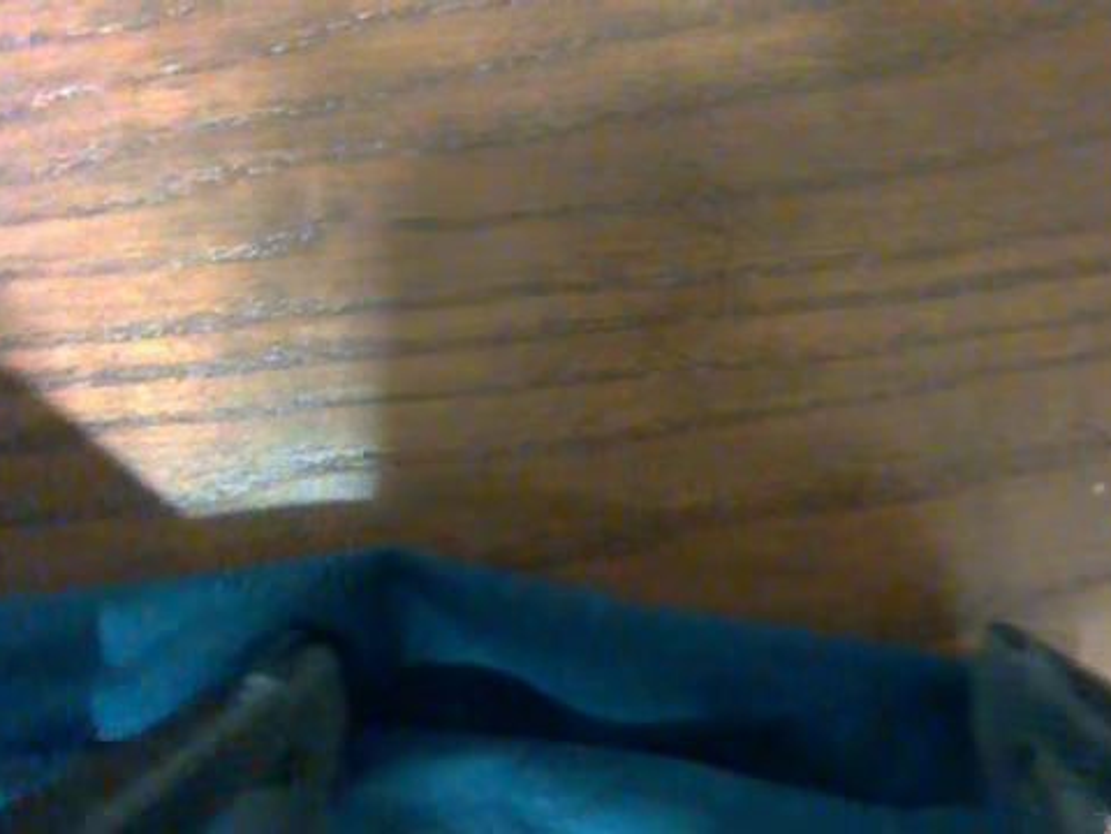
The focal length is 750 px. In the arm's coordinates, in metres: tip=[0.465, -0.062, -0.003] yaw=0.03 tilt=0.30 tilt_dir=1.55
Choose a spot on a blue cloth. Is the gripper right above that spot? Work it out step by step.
Blue cloth: pixel (563, 710)
Going straight down, the gripper lands at: (651, 689)
Error right in the picture ≈ -0.011 m
Error up in the picture ≈ -0.003 m
Picture right, in the arm's axes = (cos(yaw), sin(yaw)) = (cos(0.03), sin(0.03)) = (1.000, 0.030)
Picture up, in the arm's axes = (-sin(yaw), cos(yaw)) = (-0.030, 1.000)
Move = error right × picture right + error up × picture up = -0.011 × (1.000, 0.030) + (-0.003) × (-0.030, 1.000) = (-0.011, -0.003) m
Goal = tip + move = (0.465, -0.062) + (-0.011, -0.003) = (0.454, -0.065) m
Distance to move = √((-0.011)² + (-0.003)²) = 0.011 m
Lined up (within 0.02 m)? 0.011 < 0.02, so yes
